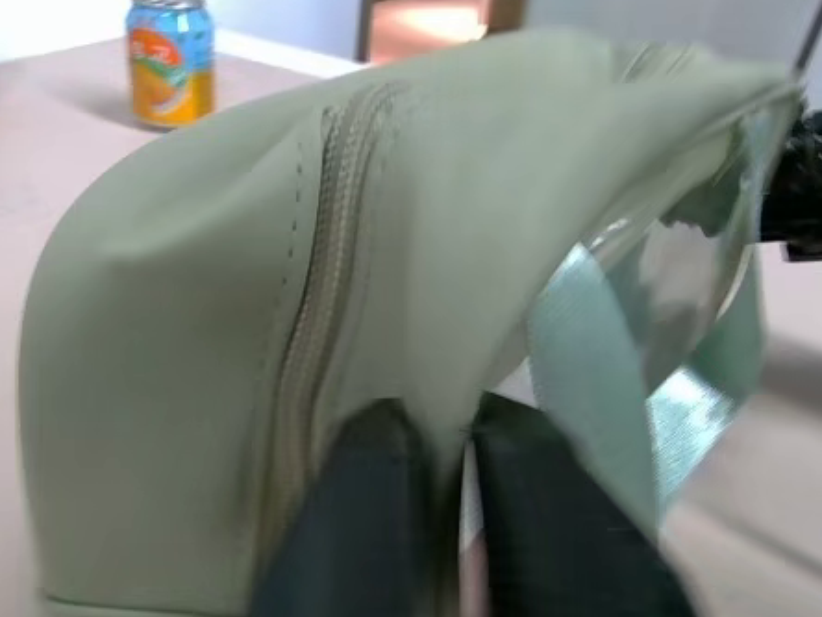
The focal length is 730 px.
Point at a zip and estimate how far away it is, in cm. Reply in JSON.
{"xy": [352, 128], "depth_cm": 10.3}
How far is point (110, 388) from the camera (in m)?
0.116
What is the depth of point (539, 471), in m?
0.075
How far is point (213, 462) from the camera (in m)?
0.119
